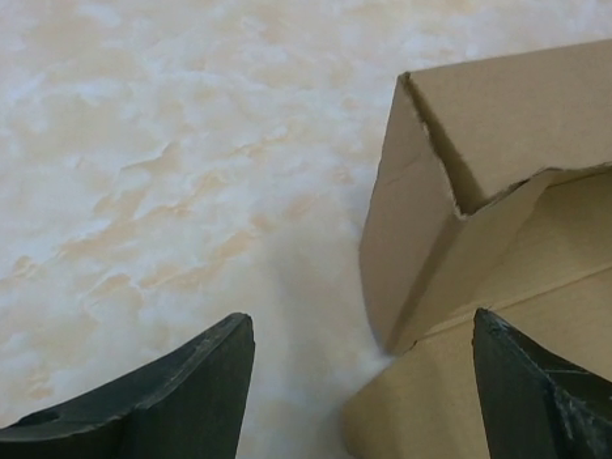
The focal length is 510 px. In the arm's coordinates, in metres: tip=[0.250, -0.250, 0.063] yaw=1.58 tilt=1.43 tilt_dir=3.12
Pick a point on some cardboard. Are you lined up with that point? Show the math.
Cardboard: at (531, 200)
Where the gripper would land if lowered vertically: (338, 380)
Error right in the picture: about 0.049 m
Error up in the picture: about 0.035 m
Picture right, in the arm's axes = (cos(yaw), sin(yaw)) = (cos(1.58), sin(1.58)) = (-0.009, 1.000)
Picture up, in the arm's axes = (-sin(yaw), cos(yaw)) = (-1.000, -0.009)
Move = error right * picture right + error up * picture up = 0.049 * (-0.009, 1.000) + 0.035 * (-1.000, -0.009) = (-0.035, 0.049) m
New position = tip + move = (0.250, -0.250) + (-0.035, 0.049) = (0.215, -0.201) m
Distance to move = sqrt((-0.035)^2 + 0.049^2) = 0.060 m
Lined up (within 0.02 m)? 0.060 >= 0.02, so no
